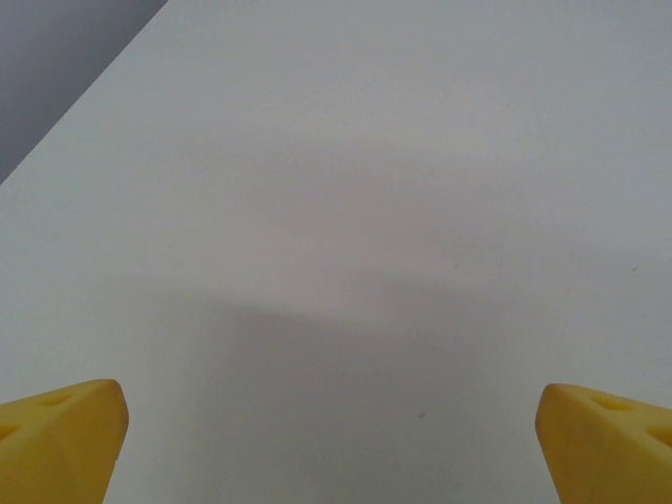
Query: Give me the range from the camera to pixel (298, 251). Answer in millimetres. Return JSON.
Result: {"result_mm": 193}
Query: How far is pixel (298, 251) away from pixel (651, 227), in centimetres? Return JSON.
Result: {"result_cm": 16.0}
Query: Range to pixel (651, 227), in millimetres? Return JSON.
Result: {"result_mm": 183}
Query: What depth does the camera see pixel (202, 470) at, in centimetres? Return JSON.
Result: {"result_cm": 14.8}
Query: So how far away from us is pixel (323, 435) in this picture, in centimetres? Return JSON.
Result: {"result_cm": 15.0}
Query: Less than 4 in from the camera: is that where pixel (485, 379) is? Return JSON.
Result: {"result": false}
